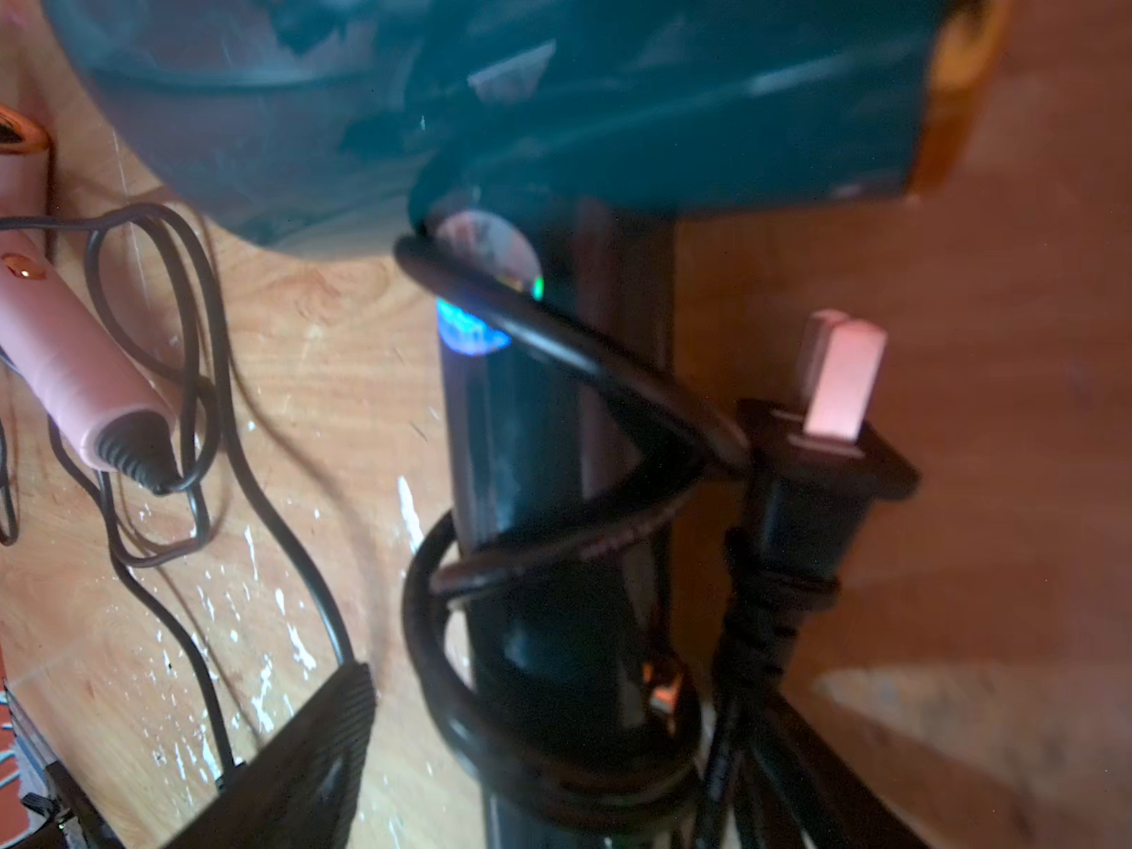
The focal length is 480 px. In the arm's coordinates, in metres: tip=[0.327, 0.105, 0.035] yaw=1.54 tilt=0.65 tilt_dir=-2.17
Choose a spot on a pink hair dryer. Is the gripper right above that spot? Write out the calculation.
Pink hair dryer: pixel (10, 293)
Spot straight below the gripper: (548, 684)
Offset right in the picture ≈ -0.265 m
Offset up in the picture ≈ 0.082 m
Picture right, in the arm's axes = (cos(yaw), sin(yaw)) = (cos(1.54), sin(1.54)) = (0.031, 1.000)
Picture up, in the arm's axes = (-sin(yaw), cos(yaw)) = (-1.000, 0.031)
Move = offset right × picture right + offset up × picture up = -0.265 × (0.031, 1.000) + 0.082 × (-1.000, 0.031) = (-0.090, -0.262) m
Goal = tip + move = (0.327, 0.105) + (-0.090, -0.262) = (0.237, -0.157) m
Length of the move = √((-0.090)² + (-0.262)²) = 0.277 m
Lined up (within 0.02 m)? 0.277 ≥ 0.02, so no
